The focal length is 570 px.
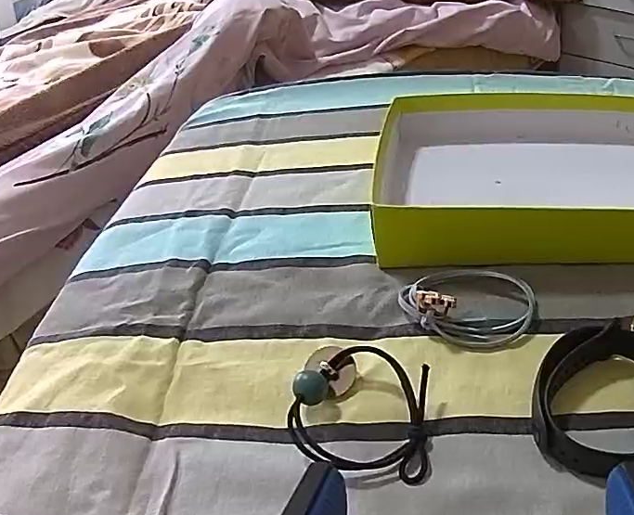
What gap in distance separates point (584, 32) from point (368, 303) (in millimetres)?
1248

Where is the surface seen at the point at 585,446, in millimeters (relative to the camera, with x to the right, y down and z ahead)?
(92, 66, 174)

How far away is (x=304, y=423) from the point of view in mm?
208

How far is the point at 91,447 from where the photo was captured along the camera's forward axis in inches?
8.31

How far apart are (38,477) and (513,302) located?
0.219 m

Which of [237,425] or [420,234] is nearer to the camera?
[237,425]

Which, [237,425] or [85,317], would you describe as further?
[85,317]

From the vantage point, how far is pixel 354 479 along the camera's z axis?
183 mm

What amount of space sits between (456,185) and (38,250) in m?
0.490

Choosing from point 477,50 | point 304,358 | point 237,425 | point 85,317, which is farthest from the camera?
point 477,50

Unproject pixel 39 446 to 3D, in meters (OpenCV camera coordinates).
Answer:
(-0.124, 0.073, 0.216)

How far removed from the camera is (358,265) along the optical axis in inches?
10.98

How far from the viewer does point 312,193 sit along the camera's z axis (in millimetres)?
347

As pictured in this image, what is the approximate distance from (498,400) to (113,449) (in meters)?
0.153

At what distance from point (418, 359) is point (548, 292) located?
7.0 cm

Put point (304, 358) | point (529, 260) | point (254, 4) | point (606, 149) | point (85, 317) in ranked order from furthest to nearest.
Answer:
point (254, 4), point (606, 149), point (85, 317), point (529, 260), point (304, 358)

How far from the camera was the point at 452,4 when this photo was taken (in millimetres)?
1052

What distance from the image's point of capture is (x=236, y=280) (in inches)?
11.23

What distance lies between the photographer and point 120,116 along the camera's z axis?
0.647 meters

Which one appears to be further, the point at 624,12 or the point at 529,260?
the point at 624,12

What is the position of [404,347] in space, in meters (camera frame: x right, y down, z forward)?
(0.036, 0.037, 0.230)

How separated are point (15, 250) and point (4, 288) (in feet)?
0.163

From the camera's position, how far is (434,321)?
0.231 metres
